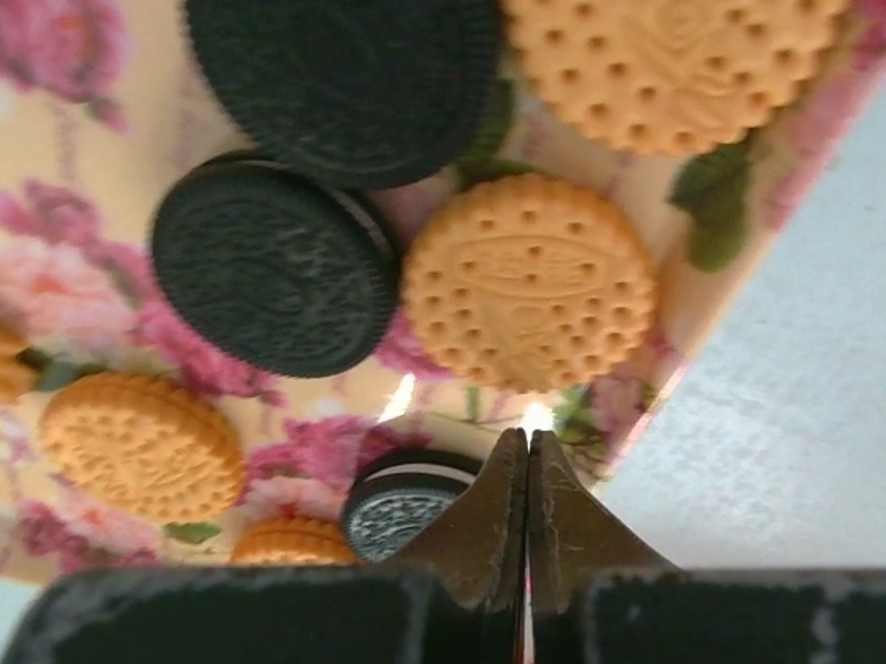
Suppose the gripper picks items starting from the bottom of the frame and working up. Which of the orange cookie at <530, 287> or the round black cookie at <349, 67> does it pick first?
Answer:
the orange cookie
If a horizontal line swept up the image from its bottom edge, which would it touch first, the orange cookie at <530, 287> or the round black cookie at <349, 67>?
Answer:
the orange cookie
Would nudging the round black cookie at <349, 67> leftward in the camera's view give it more room from the orange cookie at <530, 287>?
Answer:
yes
